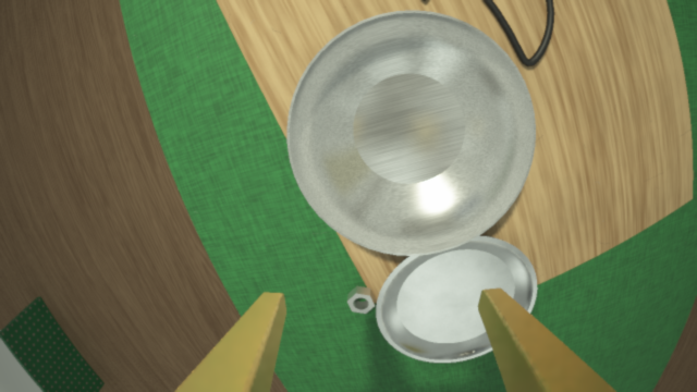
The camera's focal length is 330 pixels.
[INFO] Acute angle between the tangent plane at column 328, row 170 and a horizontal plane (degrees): 40
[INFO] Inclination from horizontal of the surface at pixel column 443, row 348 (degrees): 26
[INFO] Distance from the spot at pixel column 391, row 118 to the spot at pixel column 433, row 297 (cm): 14.6
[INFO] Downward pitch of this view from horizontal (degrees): 68
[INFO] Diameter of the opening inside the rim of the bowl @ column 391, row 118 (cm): 13.7
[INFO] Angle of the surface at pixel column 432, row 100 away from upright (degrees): 90
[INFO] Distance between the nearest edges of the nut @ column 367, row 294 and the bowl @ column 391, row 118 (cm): 6.3
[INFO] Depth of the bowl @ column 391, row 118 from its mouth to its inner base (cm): 3.6
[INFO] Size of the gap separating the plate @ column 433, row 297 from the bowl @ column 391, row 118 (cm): 1.7
